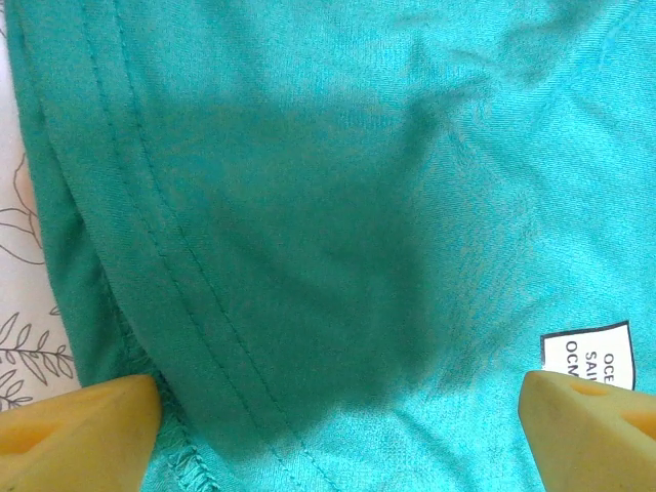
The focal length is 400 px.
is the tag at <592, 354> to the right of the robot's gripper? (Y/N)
Y

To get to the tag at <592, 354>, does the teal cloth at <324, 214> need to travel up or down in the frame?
down

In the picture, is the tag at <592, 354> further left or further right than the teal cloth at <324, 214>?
right

